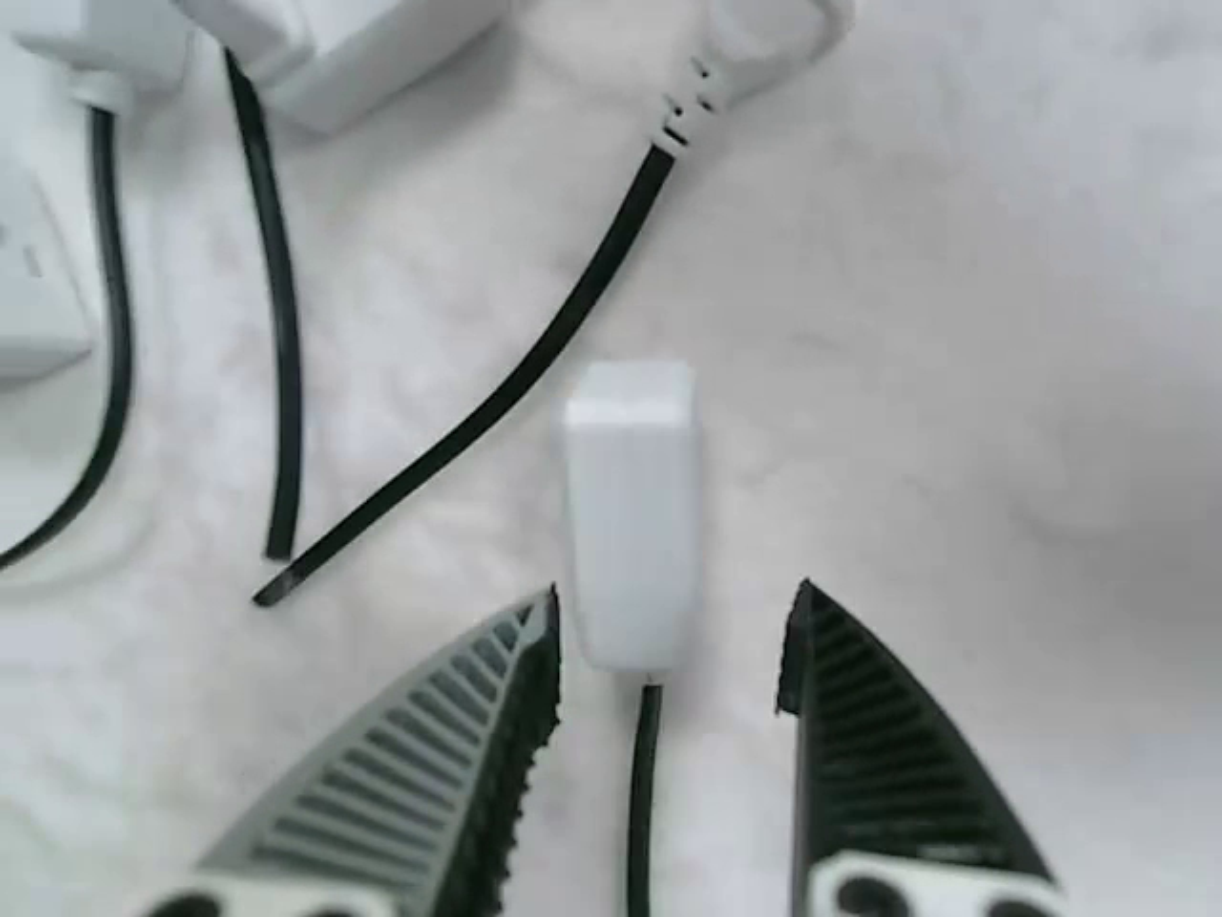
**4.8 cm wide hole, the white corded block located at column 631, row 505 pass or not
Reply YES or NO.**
YES

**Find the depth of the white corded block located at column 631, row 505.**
0.147 m

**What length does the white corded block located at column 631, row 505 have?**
0.057 m

